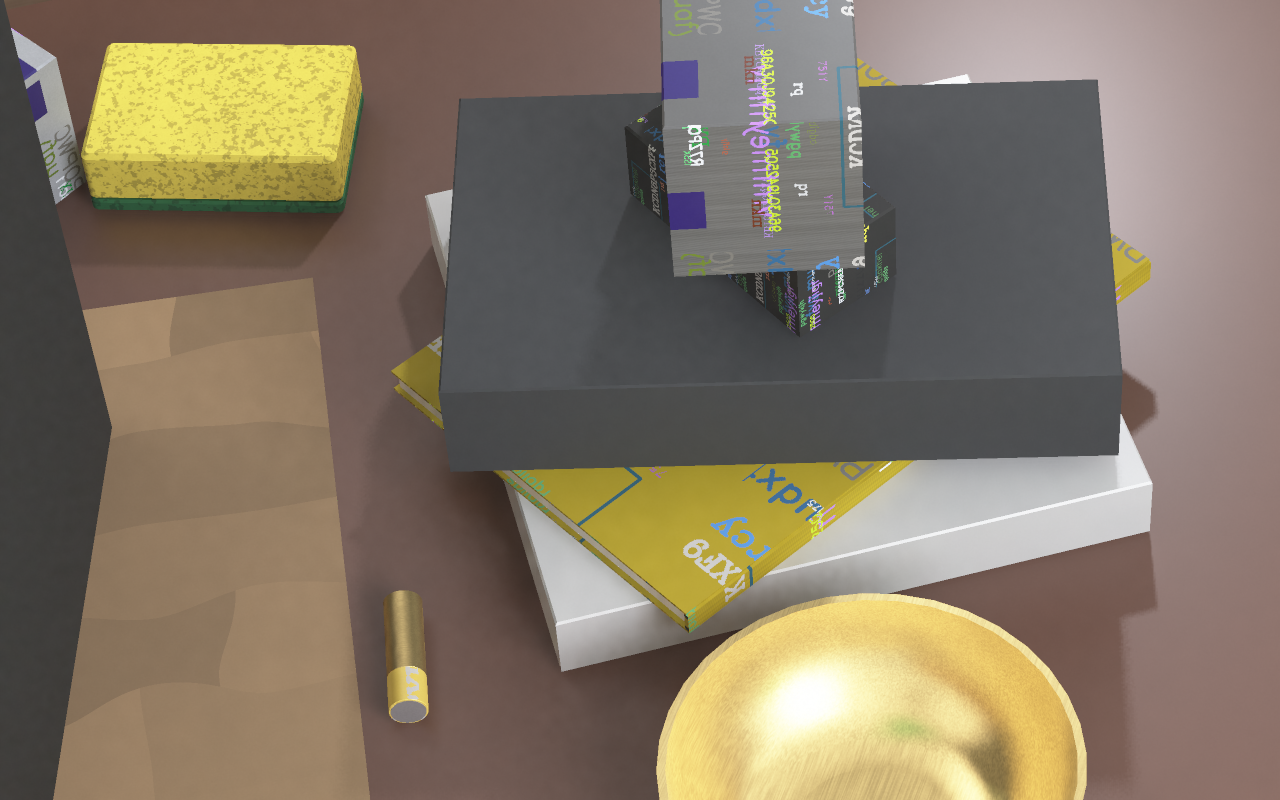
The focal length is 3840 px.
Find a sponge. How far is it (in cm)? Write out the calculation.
Location: (224, 127)
Edge pixels: (88, 126), (358, 129)
Apparent size = √((358 - 88)² + (129 - 126)²) = 270 px
Real size ≈ 10.8 cm
Distance from the camera = focal length × real size / apparent size = 3840 × 10.8 / 270 = 153.6 cm
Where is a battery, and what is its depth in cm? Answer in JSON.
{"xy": [405, 656], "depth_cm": 137.1}
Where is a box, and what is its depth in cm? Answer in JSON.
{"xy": [718, 368], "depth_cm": 135.8}
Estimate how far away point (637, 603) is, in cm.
136.2
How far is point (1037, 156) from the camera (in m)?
1.417
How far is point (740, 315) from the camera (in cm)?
137.4
